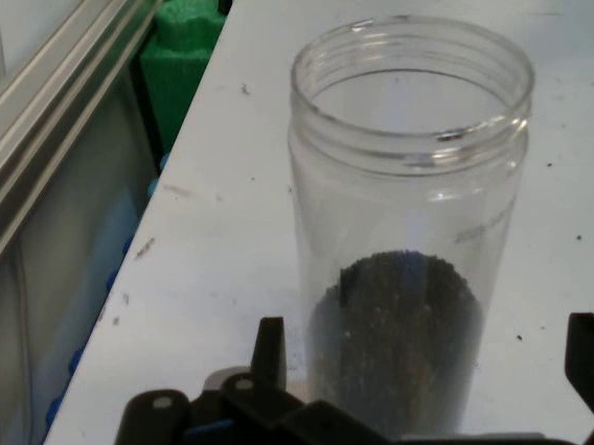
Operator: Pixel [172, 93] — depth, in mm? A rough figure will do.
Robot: 760 millimetres.
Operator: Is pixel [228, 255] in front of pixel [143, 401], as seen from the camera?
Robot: No.
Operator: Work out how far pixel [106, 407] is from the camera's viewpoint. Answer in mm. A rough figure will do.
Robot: 300 millimetres.
